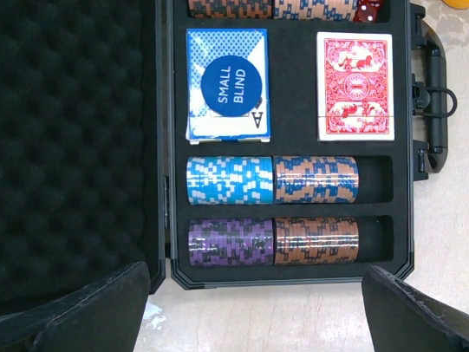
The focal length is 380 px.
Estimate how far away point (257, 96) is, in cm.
30.1
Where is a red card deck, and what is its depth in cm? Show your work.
Location: (354, 54)
Opposite edges: (354, 34), (356, 140)
Size in pixels = sqrt((356 - 354)**2 + (140 - 34)**2) = 106 px
Actual size ~ 8.9 cm
Depth = focal length * actual size / size in pixels = 380 * 8.9 / 106 = 31.9 cm
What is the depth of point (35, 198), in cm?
24.9
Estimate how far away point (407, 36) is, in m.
0.32
